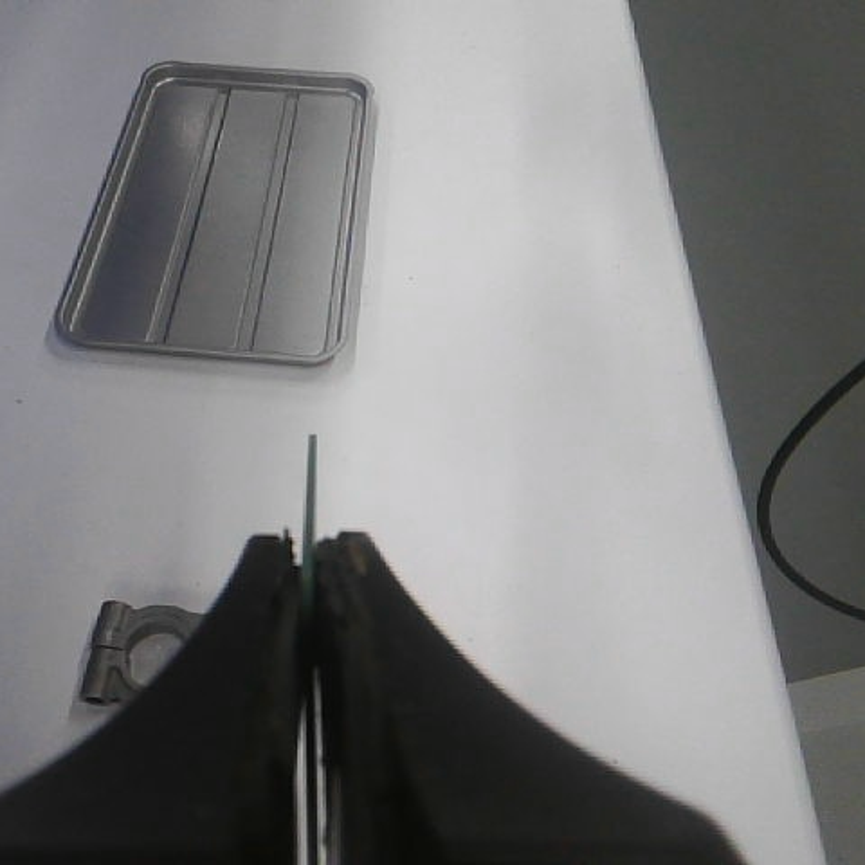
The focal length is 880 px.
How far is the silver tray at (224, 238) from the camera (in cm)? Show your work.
Actual size ≈ 14.8 cm
Edges: (97, 202), (361, 222)
Apparent size = √((361 - 97)² + (222 - 202)²) = 265 px
Distance from the camera = focal length × actual size / apparent size = 880 × 14.8 / 265 = 49.1 cm
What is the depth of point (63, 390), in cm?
42.6
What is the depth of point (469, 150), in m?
0.535
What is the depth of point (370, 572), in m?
0.109
